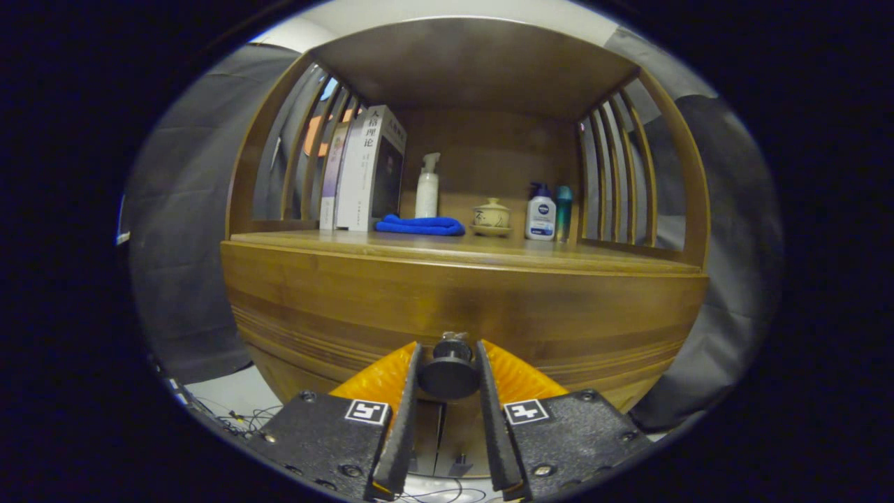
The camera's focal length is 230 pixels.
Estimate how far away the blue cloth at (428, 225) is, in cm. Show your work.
Physical span ≈ 14.1 cm
Endpoints: (376, 223), (464, 227)
Span in pixels = √((464 − 376)² + (227 − 223)²) = 88 px
Depth = focal length × physical span ÷ span in pixels = 230 × 14.1 ÷ 88 = 36.9 cm
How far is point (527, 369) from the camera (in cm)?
9.9
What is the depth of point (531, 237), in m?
0.445
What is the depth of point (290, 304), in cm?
15.8
